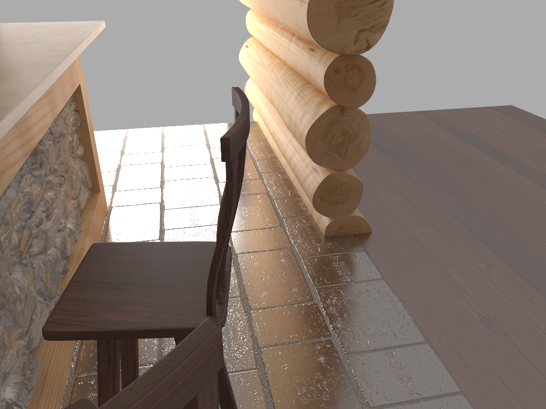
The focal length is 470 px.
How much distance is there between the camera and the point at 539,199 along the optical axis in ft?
11.8

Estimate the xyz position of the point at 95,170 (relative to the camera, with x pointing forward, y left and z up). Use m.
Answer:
(3.19, 1.20, 0.23)

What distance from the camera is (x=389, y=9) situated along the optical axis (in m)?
2.43

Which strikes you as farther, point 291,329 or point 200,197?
point 200,197

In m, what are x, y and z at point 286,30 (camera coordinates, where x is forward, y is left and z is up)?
(3.59, -0.10, 1.32)

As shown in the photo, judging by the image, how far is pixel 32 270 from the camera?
6.13 feet

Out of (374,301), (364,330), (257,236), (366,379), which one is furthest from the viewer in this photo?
(257,236)

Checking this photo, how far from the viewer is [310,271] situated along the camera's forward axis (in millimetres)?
2759

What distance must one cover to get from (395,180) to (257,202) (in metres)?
1.20

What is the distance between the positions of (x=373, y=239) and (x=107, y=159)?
260 cm

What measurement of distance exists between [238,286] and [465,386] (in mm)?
1229

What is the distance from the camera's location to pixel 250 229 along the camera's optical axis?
319 cm

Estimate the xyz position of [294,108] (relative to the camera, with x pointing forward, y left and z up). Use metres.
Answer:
(3.07, -0.14, 0.63)

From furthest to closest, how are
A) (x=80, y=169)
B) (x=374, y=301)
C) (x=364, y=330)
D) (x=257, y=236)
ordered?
1. (x=257, y=236)
2. (x=80, y=169)
3. (x=374, y=301)
4. (x=364, y=330)

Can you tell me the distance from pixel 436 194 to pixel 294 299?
173 cm

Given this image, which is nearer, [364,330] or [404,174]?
[364,330]

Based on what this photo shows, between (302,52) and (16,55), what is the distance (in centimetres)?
166

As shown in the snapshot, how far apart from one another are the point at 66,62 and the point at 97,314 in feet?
4.17

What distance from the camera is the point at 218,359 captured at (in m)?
0.43

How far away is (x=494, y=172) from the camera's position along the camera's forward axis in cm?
405

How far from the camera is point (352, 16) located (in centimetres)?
241

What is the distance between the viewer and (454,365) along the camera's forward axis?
6.95ft

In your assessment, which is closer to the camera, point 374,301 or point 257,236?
point 374,301
